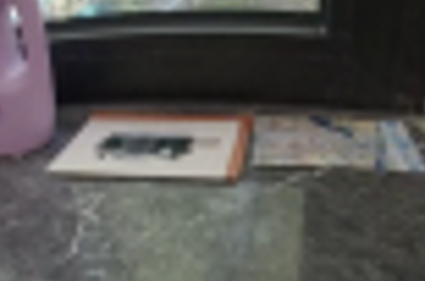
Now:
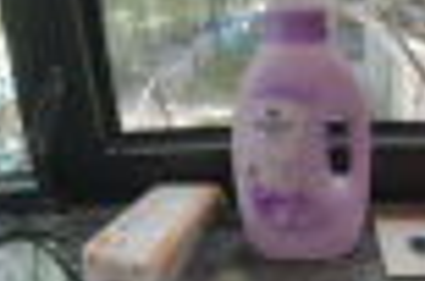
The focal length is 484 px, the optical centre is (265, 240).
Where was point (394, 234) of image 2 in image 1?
[96, 131]
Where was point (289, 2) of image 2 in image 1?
out of view
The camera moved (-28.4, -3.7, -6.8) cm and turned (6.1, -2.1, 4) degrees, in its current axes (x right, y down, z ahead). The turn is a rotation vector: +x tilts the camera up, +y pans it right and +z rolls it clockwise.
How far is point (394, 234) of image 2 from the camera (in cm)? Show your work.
Match in image 1: (96, 131)
Lens distortion: too large to triangulate
Estimated depth ≈ 50.6 cm
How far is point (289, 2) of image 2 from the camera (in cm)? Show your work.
Match in image 1: out of view, so can't triangulate
Estimated depth ≈ 35.9 cm
